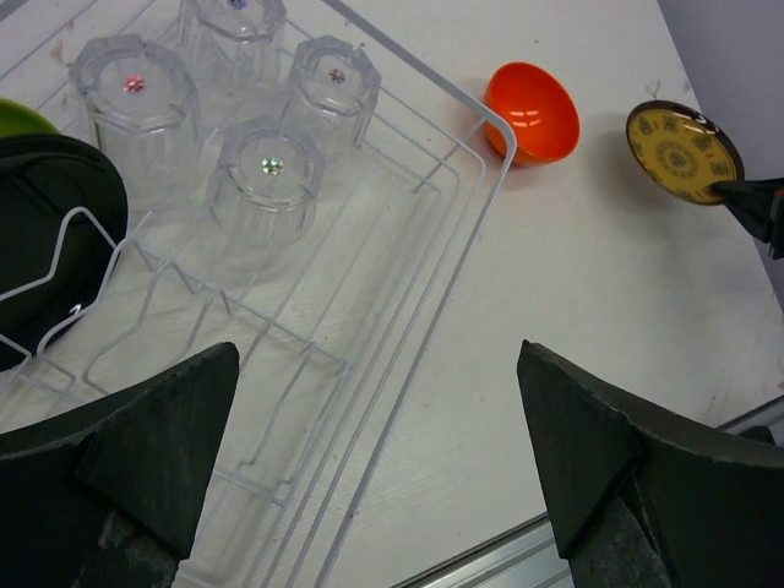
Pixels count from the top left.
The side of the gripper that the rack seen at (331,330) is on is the left.
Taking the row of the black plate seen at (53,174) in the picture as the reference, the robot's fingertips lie below it.
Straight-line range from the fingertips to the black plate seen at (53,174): 22.2 centimeters.
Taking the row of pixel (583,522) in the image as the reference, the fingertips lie above it.
